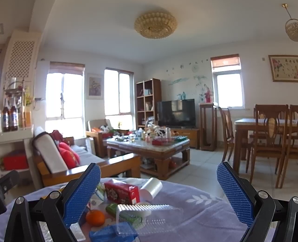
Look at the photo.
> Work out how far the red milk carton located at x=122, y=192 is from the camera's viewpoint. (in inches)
11.3in from the camera.
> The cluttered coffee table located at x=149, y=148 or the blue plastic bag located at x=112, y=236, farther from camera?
The cluttered coffee table, I'd say.
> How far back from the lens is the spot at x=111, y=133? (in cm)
330.7cm from the camera.
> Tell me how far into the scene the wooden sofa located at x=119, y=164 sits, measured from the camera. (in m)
I'd say 1.085m.
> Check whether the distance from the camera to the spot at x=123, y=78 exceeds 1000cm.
no
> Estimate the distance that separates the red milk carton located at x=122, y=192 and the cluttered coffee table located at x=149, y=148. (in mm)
About 1689mm, straight-line.
